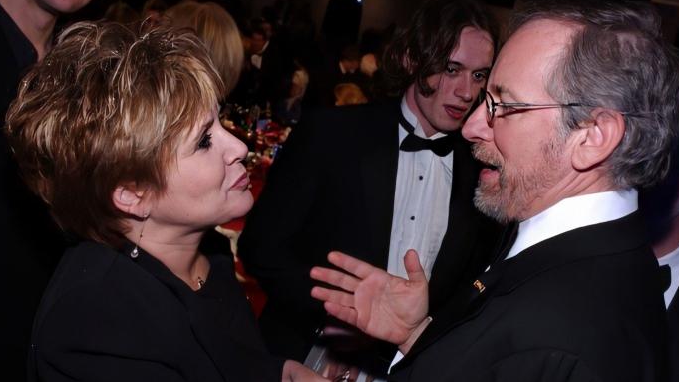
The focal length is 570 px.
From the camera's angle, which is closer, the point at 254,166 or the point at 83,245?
the point at 83,245

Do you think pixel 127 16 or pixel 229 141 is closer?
pixel 229 141

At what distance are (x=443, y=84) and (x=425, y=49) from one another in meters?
0.18

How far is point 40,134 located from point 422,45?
157 cm

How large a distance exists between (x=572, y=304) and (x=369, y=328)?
2.13 ft

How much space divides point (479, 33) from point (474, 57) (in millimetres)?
110

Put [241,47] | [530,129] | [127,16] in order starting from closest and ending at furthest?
[530,129]
[241,47]
[127,16]

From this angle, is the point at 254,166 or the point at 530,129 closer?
the point at 530,129

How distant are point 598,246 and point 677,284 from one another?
1.02 metres

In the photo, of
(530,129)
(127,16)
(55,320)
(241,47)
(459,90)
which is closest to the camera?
(55,320)

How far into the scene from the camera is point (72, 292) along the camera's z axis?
128 cm

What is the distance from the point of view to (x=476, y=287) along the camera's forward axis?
4.78 feet

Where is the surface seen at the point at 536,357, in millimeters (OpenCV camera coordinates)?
(412, 347, 1183)

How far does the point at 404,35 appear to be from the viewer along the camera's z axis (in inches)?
102

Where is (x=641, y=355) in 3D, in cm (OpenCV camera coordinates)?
(65, 35, 122)

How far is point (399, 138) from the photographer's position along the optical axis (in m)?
2.31

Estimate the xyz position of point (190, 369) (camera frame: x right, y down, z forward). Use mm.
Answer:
(-372, 447, 1420)

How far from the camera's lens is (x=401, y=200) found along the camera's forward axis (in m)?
2.32

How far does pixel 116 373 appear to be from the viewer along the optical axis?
127cm

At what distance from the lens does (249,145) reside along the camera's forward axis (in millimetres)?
4238

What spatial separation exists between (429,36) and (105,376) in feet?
5.84

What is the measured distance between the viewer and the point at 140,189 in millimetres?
1423

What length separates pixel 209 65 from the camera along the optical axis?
1490 millimetres
